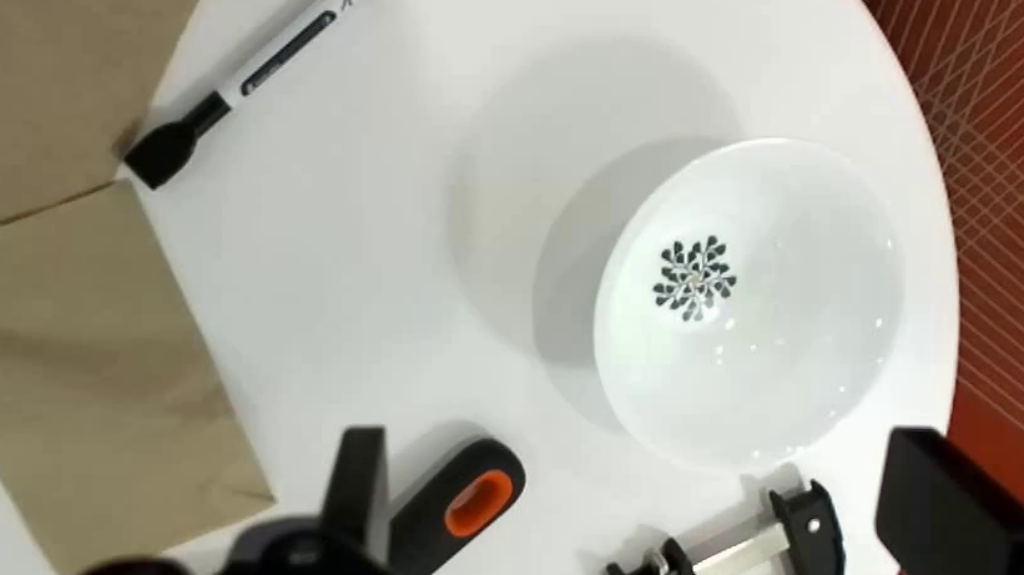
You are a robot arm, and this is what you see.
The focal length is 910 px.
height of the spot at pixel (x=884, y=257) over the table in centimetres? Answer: 5.5
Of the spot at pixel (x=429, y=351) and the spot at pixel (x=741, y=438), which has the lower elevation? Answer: spot at pixel (x=429, y=351)
